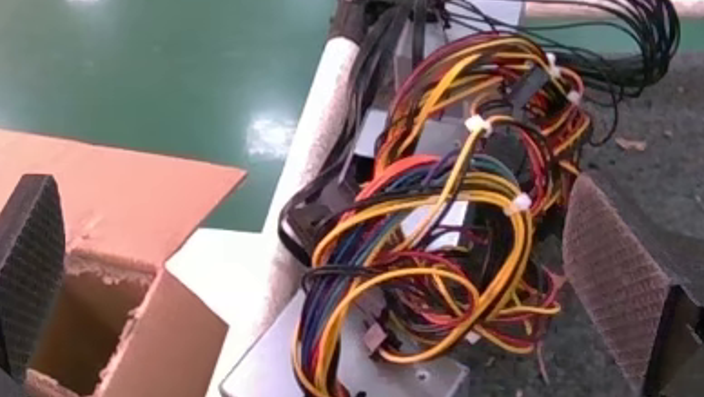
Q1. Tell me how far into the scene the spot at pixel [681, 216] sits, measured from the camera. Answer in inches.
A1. ~21.2 in.

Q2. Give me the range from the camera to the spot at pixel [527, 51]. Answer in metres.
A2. ~0.413 m.

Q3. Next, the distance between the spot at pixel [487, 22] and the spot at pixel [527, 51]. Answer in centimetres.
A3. ~4.2 cm.

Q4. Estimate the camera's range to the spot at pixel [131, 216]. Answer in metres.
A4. ~0.543 m.

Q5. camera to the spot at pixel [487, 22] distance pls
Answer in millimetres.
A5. ~445 mm.

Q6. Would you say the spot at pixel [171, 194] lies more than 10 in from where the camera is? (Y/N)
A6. Y.

